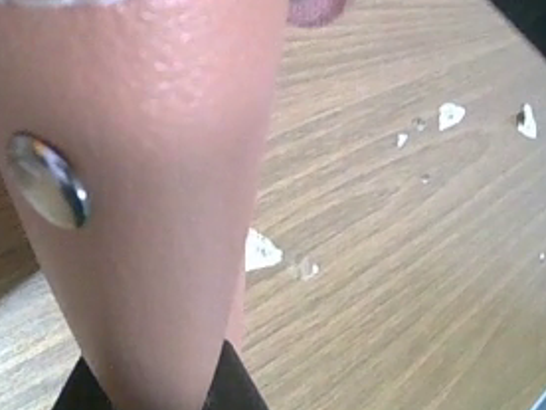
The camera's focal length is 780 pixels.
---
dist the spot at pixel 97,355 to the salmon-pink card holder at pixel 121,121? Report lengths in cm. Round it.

3

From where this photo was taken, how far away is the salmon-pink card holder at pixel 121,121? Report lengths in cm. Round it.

5

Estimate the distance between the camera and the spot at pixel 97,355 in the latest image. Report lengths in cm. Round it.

7

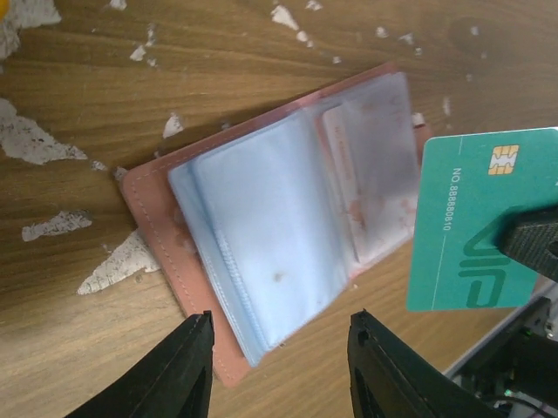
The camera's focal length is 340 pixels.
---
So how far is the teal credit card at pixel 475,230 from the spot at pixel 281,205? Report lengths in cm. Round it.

8

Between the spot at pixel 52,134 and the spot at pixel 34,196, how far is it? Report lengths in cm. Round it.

2

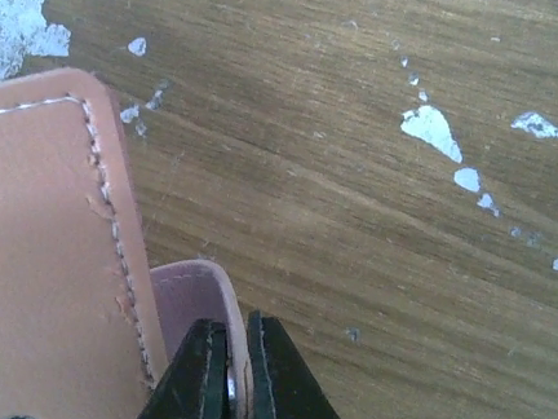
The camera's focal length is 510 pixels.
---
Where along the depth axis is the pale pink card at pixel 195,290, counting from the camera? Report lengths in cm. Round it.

11

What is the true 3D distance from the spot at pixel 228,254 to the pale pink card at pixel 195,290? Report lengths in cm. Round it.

1

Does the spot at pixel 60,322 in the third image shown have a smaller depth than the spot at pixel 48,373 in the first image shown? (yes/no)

Yes

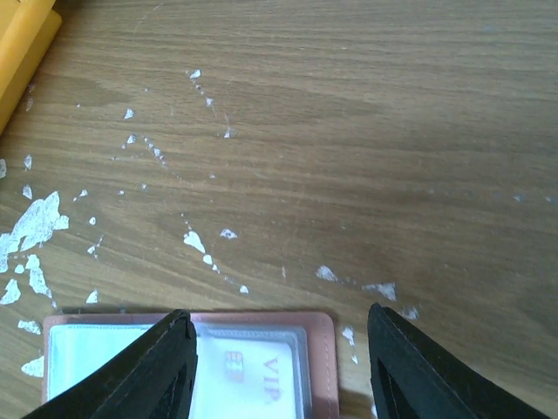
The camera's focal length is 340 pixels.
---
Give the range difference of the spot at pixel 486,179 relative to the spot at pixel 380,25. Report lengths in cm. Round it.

-2

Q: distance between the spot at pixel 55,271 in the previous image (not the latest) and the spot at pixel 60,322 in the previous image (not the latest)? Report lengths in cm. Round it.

1

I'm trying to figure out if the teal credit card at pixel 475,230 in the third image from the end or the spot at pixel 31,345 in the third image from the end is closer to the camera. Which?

spot at pixel 31,345 in the third image from the end

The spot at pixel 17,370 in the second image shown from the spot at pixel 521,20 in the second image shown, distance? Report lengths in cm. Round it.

40

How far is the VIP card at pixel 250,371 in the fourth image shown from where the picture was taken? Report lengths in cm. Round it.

14

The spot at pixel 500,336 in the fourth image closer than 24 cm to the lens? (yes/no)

Yes

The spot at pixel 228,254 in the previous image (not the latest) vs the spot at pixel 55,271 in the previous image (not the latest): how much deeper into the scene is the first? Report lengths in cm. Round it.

3

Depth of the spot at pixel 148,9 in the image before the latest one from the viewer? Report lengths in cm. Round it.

11

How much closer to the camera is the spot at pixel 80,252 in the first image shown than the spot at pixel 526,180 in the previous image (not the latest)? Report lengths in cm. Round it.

4

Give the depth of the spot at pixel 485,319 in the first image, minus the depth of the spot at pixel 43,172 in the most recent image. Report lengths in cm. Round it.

10

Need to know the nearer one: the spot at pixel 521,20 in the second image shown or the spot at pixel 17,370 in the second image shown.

spot at pixel 17,370 in the second image shown

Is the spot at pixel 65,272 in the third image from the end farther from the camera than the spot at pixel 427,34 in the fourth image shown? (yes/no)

No

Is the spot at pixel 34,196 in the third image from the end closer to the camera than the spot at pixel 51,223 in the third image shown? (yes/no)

No

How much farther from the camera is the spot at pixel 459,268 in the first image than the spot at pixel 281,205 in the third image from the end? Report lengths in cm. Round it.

14

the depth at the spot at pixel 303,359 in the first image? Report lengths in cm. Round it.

22

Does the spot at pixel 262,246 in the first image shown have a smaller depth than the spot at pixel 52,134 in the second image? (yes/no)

No

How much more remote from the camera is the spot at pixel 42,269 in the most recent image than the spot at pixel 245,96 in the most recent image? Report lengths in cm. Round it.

3

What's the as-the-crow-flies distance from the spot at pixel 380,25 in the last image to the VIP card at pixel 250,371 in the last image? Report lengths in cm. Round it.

16

